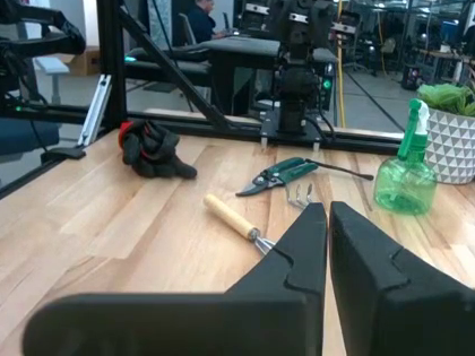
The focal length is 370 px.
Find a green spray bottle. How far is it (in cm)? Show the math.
Location: (405, 187)
Opposite edges: (398, 213), (426, 104)
Size in the image = √((426 − 398)² + (213 − 104)²) = 113 px
Real size ≈ 15.7 cm
Depth = focal length × real size ÷ size in the image = 370 × 15.7 ÷ 113 = 51.4 cm
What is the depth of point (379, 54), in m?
5.544
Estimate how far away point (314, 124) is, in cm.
78.5
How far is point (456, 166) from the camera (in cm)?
64.3
